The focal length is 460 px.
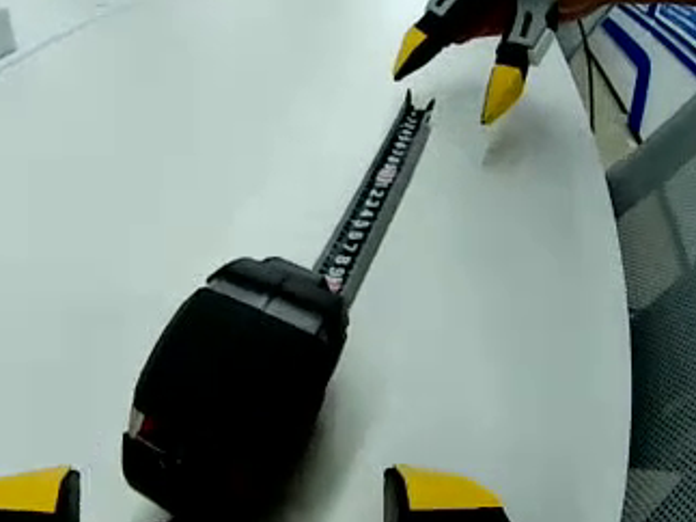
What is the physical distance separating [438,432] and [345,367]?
0.051m

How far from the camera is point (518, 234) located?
293mm

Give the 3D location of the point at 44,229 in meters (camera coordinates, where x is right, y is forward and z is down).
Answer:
(-0.166, 0.210, -0.018)

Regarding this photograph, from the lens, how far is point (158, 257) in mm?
216

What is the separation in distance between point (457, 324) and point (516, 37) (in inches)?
9.28

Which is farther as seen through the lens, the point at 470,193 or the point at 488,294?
the point at 470,193

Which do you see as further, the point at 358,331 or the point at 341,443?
the point at 358,331

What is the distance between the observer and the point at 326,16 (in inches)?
20.28

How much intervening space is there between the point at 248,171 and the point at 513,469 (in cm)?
22.4

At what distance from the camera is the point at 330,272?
22.3 cm

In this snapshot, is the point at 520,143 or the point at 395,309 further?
the point at 520,143

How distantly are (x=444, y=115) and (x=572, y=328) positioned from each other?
8.58 inches

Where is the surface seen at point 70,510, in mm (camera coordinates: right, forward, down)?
(-60, 78, 58)

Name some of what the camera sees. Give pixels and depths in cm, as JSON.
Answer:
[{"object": "blade", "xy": [376, 188], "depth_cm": 27.4}, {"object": "case", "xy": [238, 389], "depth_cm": 9.9}]

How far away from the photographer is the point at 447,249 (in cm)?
26.6

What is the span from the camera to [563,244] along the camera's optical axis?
11.72 inches

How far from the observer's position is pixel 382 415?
7.37 inches

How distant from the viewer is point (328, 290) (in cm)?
12.9
